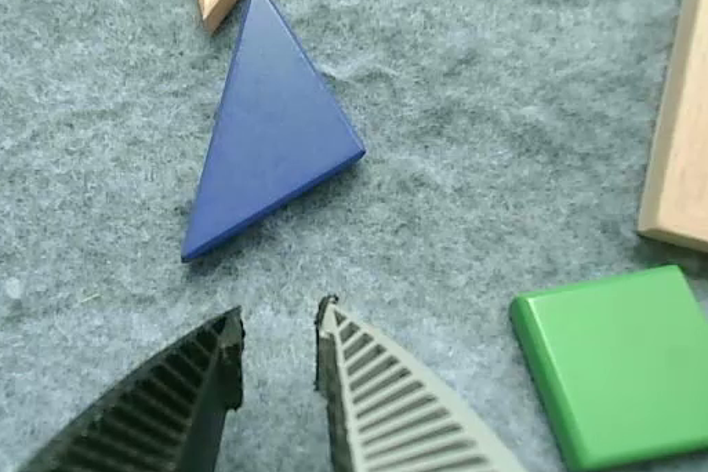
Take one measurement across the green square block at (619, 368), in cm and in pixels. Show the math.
Physical span ≈ 3.6 cm
Edges: (601, 279), (638, 462)
Span in the image = √((638 - 601)² + (462 - 279)²) = 187 px
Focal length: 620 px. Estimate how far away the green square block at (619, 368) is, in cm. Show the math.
Depth = focal length × physical span / span in the image = 620 × 3.6 / 187 = 11.9 cm
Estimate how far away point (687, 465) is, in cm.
12.8
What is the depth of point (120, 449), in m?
0.090
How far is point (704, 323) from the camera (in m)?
0.124
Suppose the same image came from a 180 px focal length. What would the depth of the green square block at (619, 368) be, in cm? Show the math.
Depth = focal length × physical span / span in the image = 180 × 3.6 / 187 = 3.5 cm
